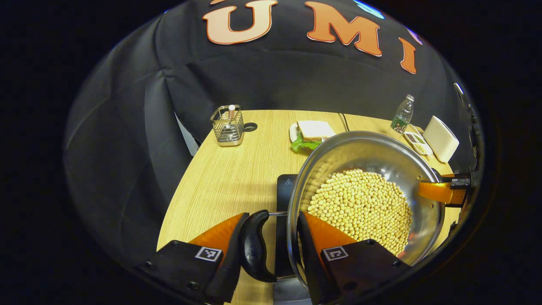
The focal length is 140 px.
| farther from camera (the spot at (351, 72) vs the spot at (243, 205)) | The spot at (351, 72) |
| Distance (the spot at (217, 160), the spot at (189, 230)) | 0.241 meters |
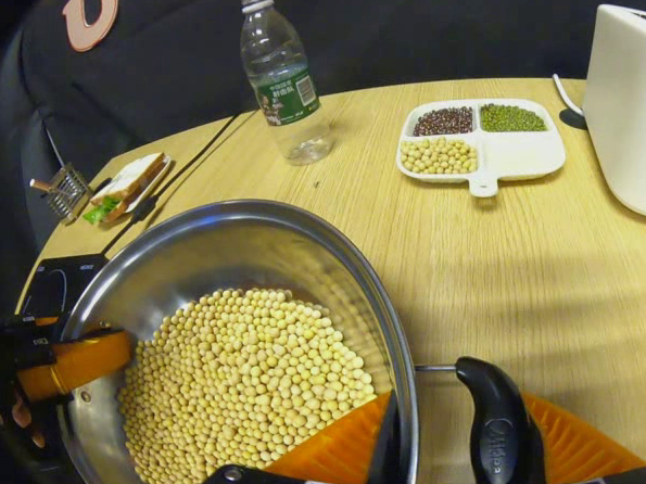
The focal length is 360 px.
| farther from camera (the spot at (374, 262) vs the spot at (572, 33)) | The spot at (572, 33) |
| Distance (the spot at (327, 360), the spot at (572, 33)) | 0.604 meters |
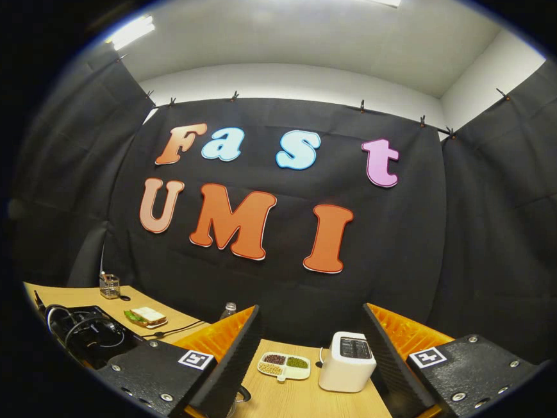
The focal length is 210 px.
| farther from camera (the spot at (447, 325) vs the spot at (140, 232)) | The spot at (140, 232) |
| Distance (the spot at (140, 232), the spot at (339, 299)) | 0.975 meters |
